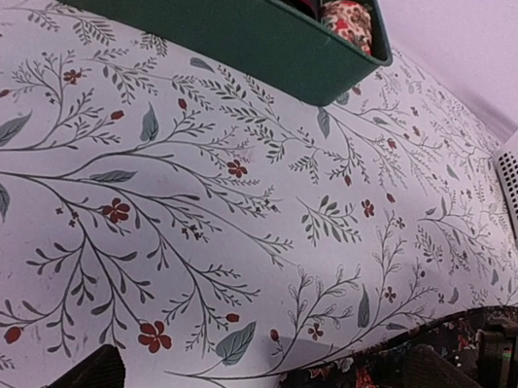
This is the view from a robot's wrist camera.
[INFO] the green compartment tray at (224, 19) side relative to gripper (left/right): left
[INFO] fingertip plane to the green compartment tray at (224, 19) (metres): 0.196
